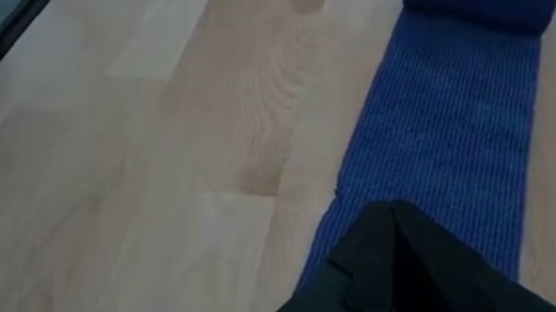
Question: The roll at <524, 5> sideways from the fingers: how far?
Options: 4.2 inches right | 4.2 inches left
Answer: 4.2 inches right

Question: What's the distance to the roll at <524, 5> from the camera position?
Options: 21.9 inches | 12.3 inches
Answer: 12.3 inches

